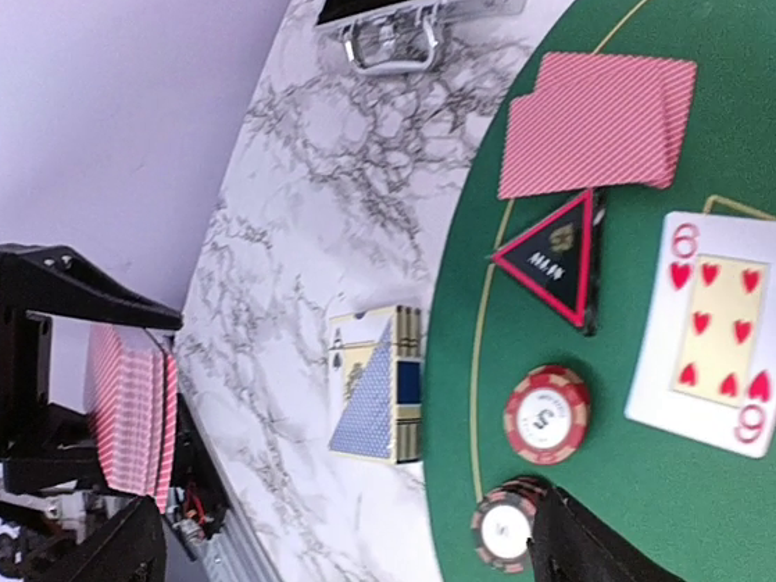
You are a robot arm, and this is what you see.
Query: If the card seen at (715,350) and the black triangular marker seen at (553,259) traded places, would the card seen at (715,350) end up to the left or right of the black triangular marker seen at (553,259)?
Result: Left.
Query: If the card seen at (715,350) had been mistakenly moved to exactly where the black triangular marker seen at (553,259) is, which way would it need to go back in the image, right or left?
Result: Right.
